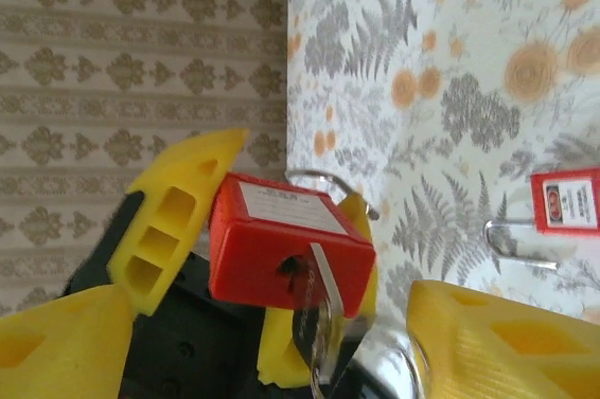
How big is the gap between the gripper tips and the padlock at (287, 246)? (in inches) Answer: Roughly 0.5 in.
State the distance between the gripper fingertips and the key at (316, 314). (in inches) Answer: Roughly 0.4 in.
